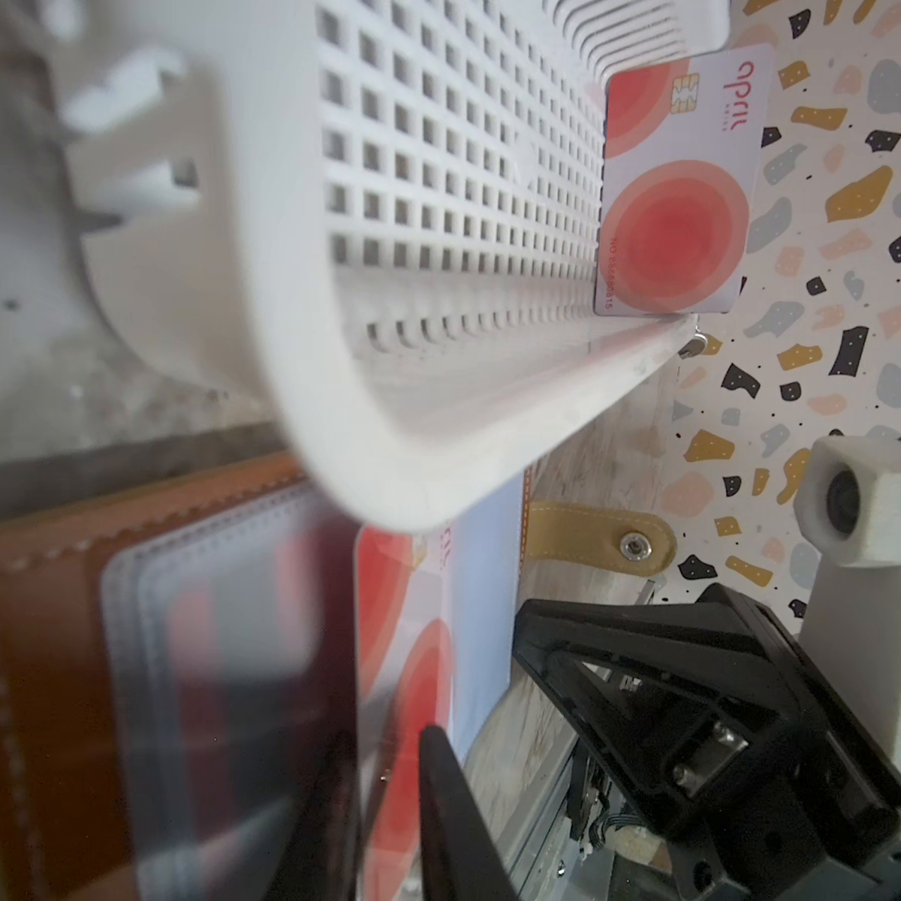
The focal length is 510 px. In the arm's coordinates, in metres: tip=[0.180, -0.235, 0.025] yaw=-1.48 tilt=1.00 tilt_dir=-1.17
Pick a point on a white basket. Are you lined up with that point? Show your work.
White basket: at (345, 161)
Spot straight below the gripper: (381, 764)
Error right in the picture ≈ 0.006 m (as if seen from straight overhead; perspective puts the point's pixel left of the landing spot)
Error up in the picture ≈ 0.100 m
Picture right, in the arm's axes = (cos(yaw), sin(yaw)) = (cos(-1.48), sin(-1.48)) = (0.091, -0.996)
Picture up, in the arm's axes = (-sin(yaw), cos(yaw)) = (0.996, 0.091)
Move = error right * picture right + error up * picture up = 0.006 * (0.091, -0.996) + 0.100 * (0.996, 0.091) = (0.100, 0.003) m
Goal = tip + move = (0.180, -0.235) + (0.100, 0.003) = (0.280, -0.232) m
Distance to move = sqrt(0.100^2 + 0.003^2) = 0.100 m
Lined up (within 0.02 m)? 0.100 >= 0.02, so no
